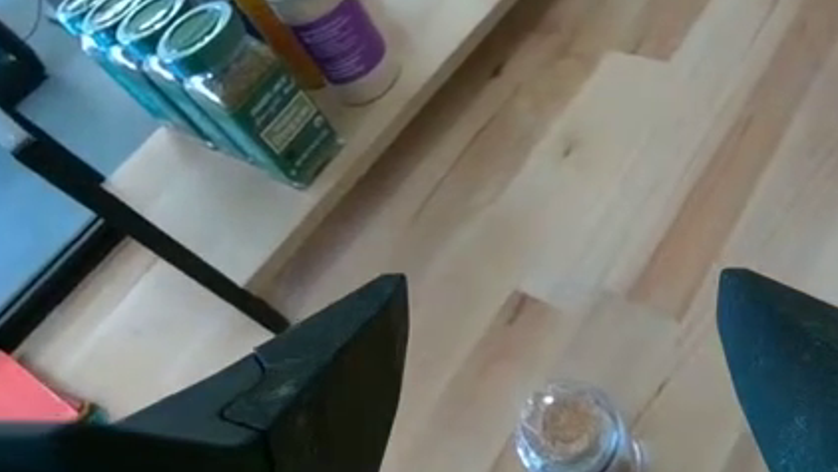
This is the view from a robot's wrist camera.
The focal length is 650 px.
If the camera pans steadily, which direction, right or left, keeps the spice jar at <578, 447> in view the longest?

right

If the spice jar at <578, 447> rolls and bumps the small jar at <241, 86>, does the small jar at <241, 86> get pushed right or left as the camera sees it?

left

